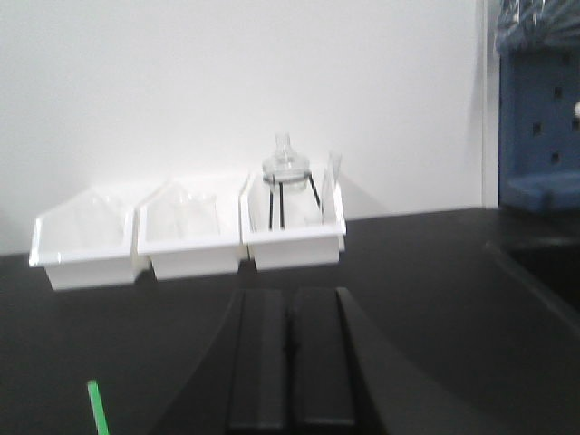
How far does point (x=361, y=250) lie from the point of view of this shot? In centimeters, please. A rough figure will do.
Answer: approximately 72 centimeters
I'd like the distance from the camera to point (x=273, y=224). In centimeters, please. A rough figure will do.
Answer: approximately 79 centimeters
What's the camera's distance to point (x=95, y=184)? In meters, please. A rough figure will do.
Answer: approximately 0.88 meters
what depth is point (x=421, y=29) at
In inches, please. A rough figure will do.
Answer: approximately 31 inches
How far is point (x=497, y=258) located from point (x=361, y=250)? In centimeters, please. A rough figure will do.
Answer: approximately 20 centimeters
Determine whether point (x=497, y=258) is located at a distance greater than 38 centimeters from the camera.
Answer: yes
